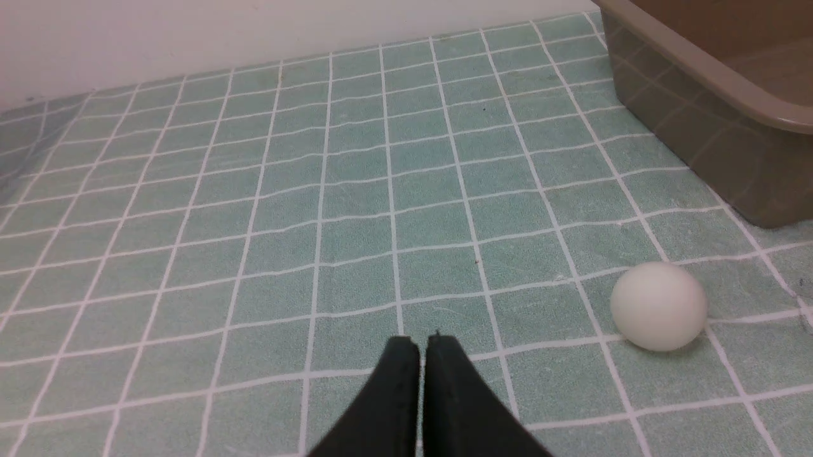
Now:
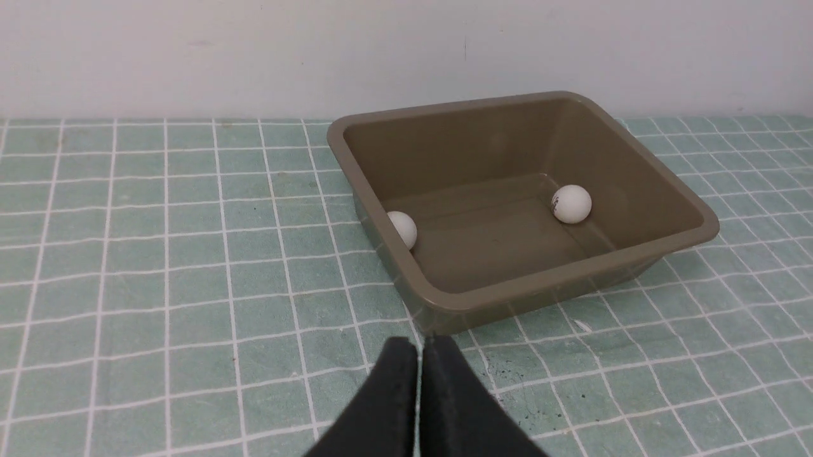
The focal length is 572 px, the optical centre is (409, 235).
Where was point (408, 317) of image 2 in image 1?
[720, 205]
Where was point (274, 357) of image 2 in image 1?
[529, 258]
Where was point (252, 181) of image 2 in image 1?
[478, 85]
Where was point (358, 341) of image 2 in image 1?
[648, 236]
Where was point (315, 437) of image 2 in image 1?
[604, 353]
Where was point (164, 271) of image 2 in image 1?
[386, 178]
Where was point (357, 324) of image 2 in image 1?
[642, 216]
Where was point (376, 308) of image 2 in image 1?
[668, 196]
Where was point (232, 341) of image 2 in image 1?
[472, 243]
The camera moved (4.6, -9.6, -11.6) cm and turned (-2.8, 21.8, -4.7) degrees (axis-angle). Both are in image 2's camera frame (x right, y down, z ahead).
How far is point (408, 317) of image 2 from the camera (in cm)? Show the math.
Match in image 1: (720, 205)
Lens distortion: small
With the camera's turn undone = (720, 205) rotated by (2.8, -21.8, 4.7) degrees = (479, 196)
Parallax in y = 196 − 317 = -121 px
Pixels from centre = 196 − 235 = -39 px
Depth = (focal length × move down − pixels from centre × move ahead) ÷ parallax = (572 × (-9.6) − (-39) × (-11.6)) ÷ (-121) = (-5491.2 − 452.4) ÷ (-121) = -5943.6 ÷ (-121) = 49.1 cm
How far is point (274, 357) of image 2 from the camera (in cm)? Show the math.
Match in image 1: (529, 258)
Lens distortion: small
With the camera's turn undone = (529, 258) rotated by (2.8, -21.8, 4.7) degrees = (308, 230)
Parallax in y = 230 − 357 = -127 px
Pixels from centre = 230 − 235 = -5 px
Depth = (focal length × move down − pixels from centre × move ahead) ÷ parallax = (572 × (-9.6) − (-5) × (-11.6)) ÷ (-127) = (-5491.2 − 58) ÷ (-127) = -5549.2 ÷ (-127) = 43.7 cm
